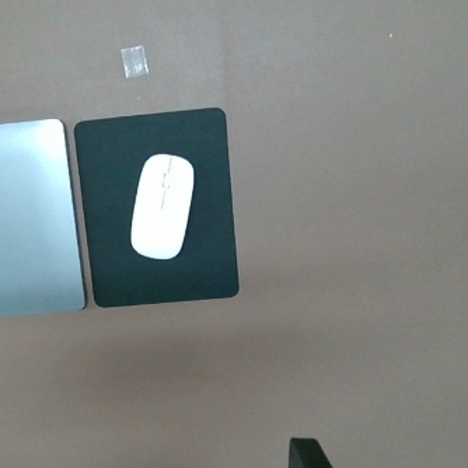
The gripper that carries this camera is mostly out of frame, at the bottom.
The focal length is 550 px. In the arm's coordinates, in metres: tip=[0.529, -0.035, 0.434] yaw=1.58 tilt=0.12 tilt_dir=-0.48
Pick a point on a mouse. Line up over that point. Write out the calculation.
Mouse: pixel (161, 212)
Going straight down, the gripper lands at: (177, 225)
Gap right in the picture ≈ -0.017 m
Gap up in the picture ≈ 0.014 m
Picture right, in the arm's axes = (cos(yaw), sin(yaw)) = (cos(1.58), sin(1.58)) = (-0.009, 1.000)
Picture up, in the arm's axes = (-sin(yaw), cos(yaw)) = (-1.000, -0.009)
Move = gap right × picture right + gap up × picture up = -0.017 × (-0.009, 1.000) + 0.014 × (-1.000, -0.009) = (-0.014, -0.017) m
Target = tip + move = (0.529, -0.035) + (-0.014, -0.017) = (0.515, -0.052) m
Length of the move = √((-0.014)² + (-0.017)²) = 0.022 m
Lined up already (within 0.02 m)? 0.022 ≥ 0.02, so no
